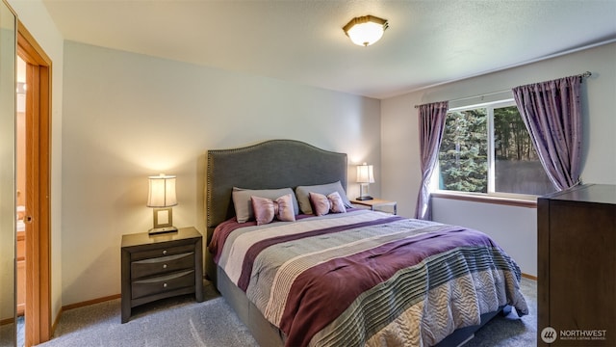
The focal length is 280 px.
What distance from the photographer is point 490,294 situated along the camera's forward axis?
2.06 metres

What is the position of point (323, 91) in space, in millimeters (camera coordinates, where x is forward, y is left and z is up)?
(4199, -242, 1252)

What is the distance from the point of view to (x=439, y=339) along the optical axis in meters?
1.70

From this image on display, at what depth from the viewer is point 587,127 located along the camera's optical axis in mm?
2746

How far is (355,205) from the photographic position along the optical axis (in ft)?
13.7

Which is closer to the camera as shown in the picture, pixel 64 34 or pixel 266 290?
pixel 266 290

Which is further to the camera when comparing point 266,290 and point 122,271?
point 122,271

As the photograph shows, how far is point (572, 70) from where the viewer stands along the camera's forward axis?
2.82 meters

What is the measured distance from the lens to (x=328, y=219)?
303cm

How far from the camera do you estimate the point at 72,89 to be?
8.34 ft

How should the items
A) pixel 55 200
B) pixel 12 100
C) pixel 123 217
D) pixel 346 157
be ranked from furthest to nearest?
pixel 346 157, pixel 123 217, pixel 55 200, pixel 12 100

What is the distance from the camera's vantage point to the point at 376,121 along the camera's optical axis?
485 centimetres

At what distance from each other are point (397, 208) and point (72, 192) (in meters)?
4.26

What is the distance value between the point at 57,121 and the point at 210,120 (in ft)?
4.41

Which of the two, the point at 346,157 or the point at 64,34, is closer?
the point at 64,34

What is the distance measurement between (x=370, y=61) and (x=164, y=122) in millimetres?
2356

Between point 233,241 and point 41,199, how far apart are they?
145 cm

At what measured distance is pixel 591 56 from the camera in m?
2.71

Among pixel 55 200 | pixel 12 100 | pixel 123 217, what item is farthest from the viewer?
pixel 123 217

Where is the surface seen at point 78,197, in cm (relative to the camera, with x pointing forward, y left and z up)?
(258, 215, -22)

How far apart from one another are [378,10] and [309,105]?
6.82 feet

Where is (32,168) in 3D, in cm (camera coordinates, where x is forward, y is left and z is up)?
(203, 203, 4)

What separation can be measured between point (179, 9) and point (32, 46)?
3.13 ft
